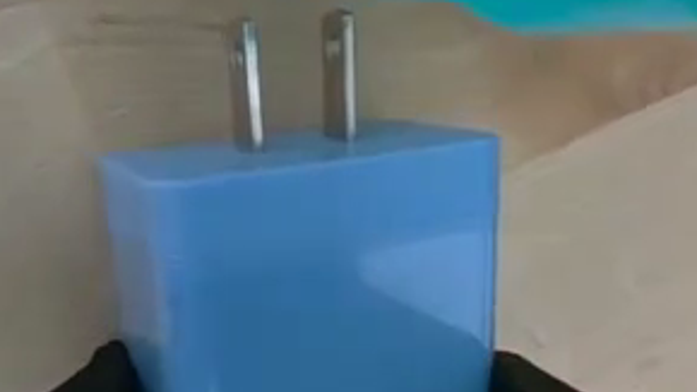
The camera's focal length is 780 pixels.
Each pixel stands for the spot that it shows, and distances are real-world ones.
Operator: I'd like to know the distance between the spot at (200,388) and the spot at (354,251). No need to be exact. Answer in a sentence.
Robot: That's roughly 0.02 m.
Operator: Depth to the light blue plug-type block at (308,352), please. No need to be exact. Answer in a sentence.
Robot: It's about 0.09 m away.
Operator: Tell me if the spot at (354,251) is nearer to the camera than 0.04 m. Reply YES or NO.
Robot: NO
Operator: From the camera, how far is the spot at (258,325)? No need to be exact. Tell me briefly.
Robot: Roughly 0.09 m from the viewpoint.
Operator: From the camera, how far is the spot at (198,306)? No need to be exact. Tell me briefly.
Robot: 0.08 m, roughly.
Operator: How far away from the viewer does the spot at (407,337) sit? No need to be exact. Tell me briefly.
Robot: Looks like 0.09 m.
